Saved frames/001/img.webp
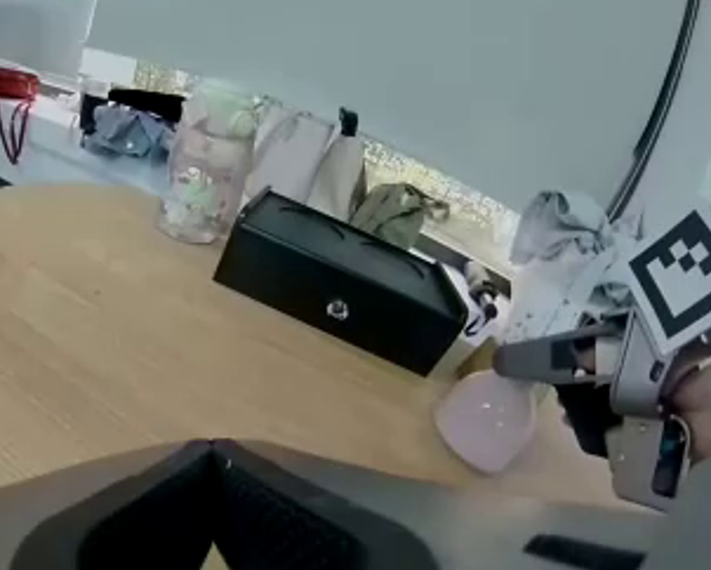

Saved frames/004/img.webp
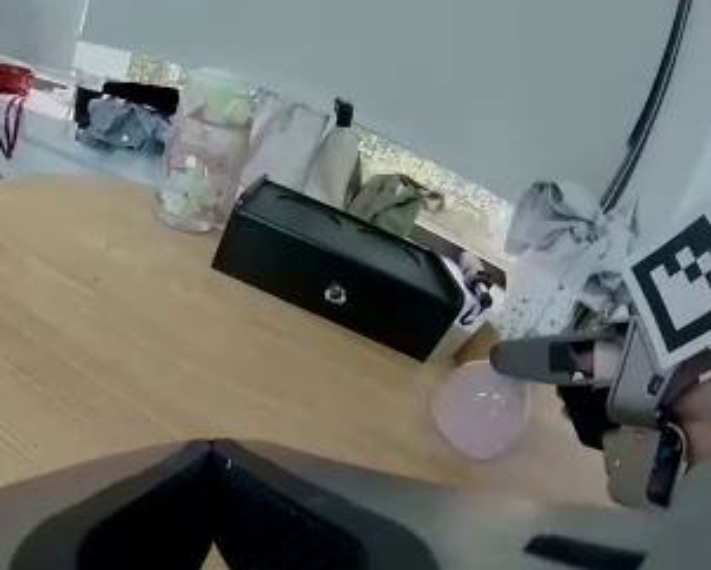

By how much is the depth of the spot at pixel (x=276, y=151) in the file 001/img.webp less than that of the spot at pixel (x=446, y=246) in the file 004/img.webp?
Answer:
0.396 m
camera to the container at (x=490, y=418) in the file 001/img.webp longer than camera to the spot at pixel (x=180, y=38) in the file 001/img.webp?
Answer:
no
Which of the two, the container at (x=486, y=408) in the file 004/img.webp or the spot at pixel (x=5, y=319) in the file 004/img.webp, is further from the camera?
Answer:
the container at (x=486, y=408) in the file 004/img.webp
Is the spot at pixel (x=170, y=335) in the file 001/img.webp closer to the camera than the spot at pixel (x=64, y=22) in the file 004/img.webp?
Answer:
yes
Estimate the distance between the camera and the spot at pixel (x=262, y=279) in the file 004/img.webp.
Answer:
0.342 m
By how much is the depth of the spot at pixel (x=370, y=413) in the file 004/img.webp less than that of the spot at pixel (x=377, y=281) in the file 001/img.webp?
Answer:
0.060 m
